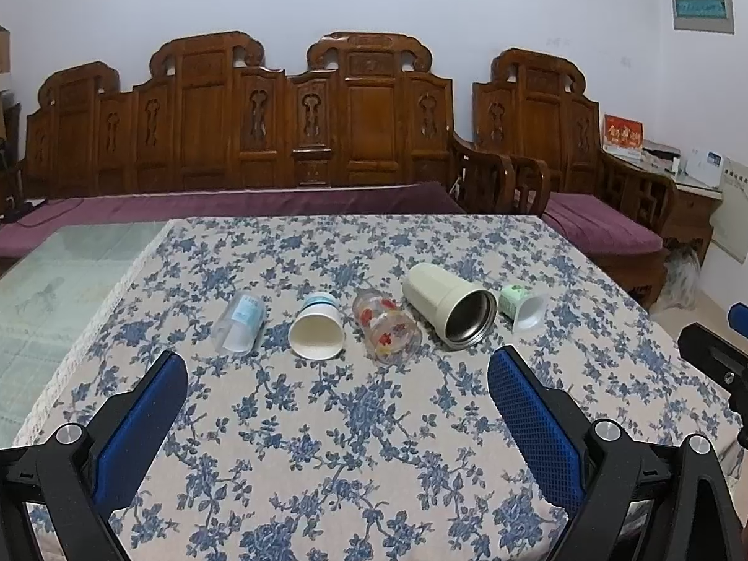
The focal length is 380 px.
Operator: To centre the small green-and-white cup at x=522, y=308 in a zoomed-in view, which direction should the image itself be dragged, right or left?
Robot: left
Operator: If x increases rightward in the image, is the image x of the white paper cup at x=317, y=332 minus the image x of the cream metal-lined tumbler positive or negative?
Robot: negative
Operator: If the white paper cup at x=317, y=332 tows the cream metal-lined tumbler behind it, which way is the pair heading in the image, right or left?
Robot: left
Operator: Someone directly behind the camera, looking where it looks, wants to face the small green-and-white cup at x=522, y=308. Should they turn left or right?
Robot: right
